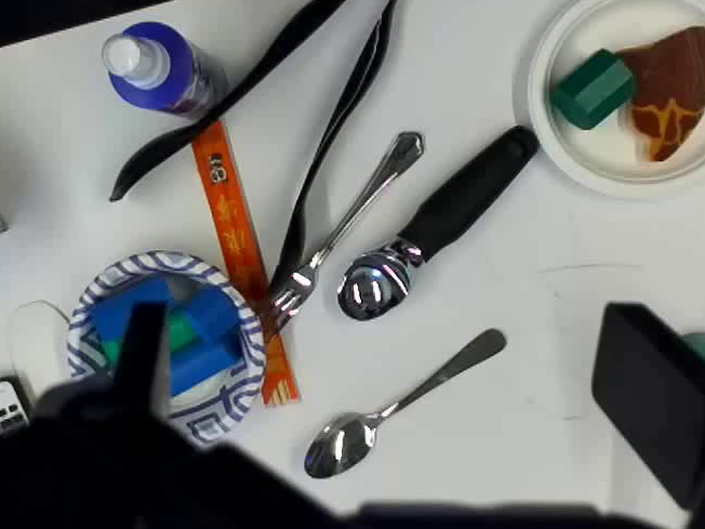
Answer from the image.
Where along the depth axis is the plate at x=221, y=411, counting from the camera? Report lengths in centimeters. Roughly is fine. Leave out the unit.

60

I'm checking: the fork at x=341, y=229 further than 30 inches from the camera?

No

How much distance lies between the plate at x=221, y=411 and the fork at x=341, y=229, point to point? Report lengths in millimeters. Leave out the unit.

166

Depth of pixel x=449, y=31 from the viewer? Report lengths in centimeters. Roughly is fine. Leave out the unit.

58

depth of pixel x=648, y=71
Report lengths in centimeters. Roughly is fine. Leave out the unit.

58

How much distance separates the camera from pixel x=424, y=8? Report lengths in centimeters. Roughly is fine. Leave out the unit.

58

